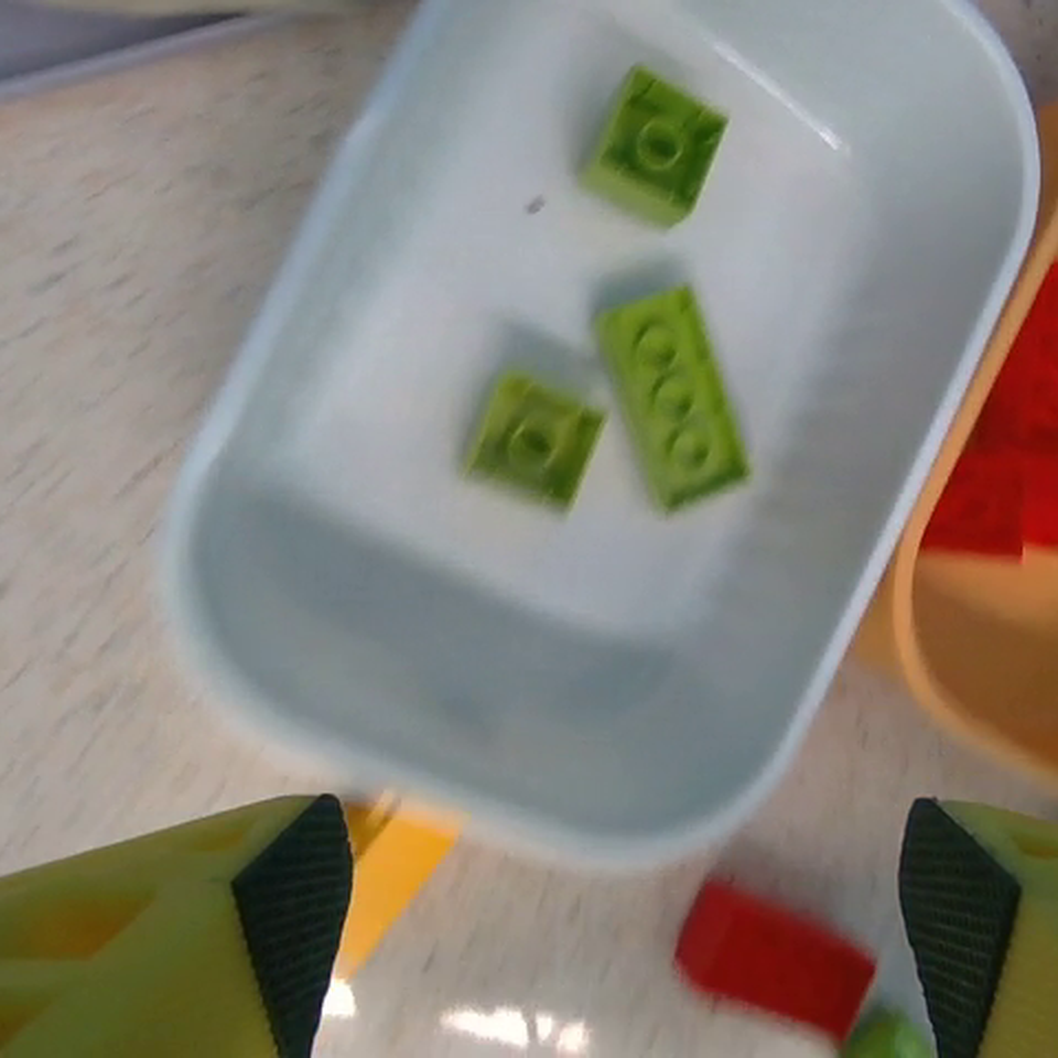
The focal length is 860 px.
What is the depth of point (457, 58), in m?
0.24
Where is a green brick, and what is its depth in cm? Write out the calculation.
Location: (653, 342)
Edge pixels: (640, 300), (707, 495)
Apparent span = √((707 − 640)² + (495 − 300)²) = 206 px
Physical span ≈ 6.3 cm
Distance = focal length × physical span ÷ apparent span = 860 × 6.3 ÷ 206 = 26.3 cm
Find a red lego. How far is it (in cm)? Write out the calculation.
Location: (752, 953)
Edge pixels: (684, 923), (863, 1003)
Apparent span = √((863 − 684)² + (1003 − 923)²) = 196 px
Physical span ≈ 6.9 cm
Distance = focal length × physical span ÷ apparent span = 860 × 6.9 ÷ 196 = 30.3 cm
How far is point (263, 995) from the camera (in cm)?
7.4
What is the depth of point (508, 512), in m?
0.26
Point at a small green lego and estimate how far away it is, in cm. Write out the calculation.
Location: (649, 166)
Edge pixels: (628, 207), (685, 93)
Apparent span = √((685 − 628)² + (207 − 93)²) = 127 px
Physical span ≈ 3.5 cm
Distance = focal length × physical span ÷ apparent span = 860 × 3.5 ÷ 127 = 23.7 cm
